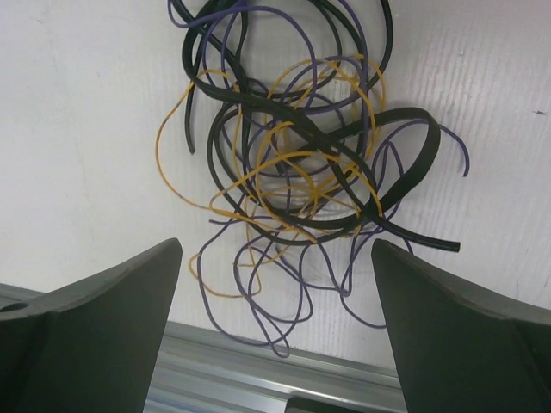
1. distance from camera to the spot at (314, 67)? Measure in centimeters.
approx. 18.3 centimeters
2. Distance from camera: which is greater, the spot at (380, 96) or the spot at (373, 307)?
the spot at (373, 307)
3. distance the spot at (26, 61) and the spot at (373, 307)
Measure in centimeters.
approx. 29.9 centimeters
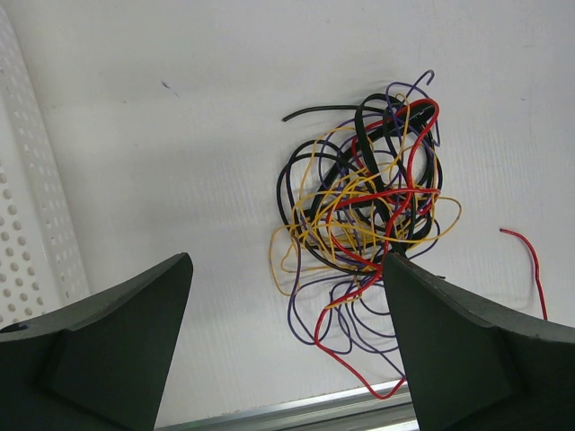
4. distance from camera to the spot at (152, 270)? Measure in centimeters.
approx. 12.0 centimeters
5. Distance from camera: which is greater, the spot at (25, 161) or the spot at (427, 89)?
the spot at (427, 89)
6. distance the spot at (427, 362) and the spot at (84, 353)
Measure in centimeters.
approx. 8.9 centimeters
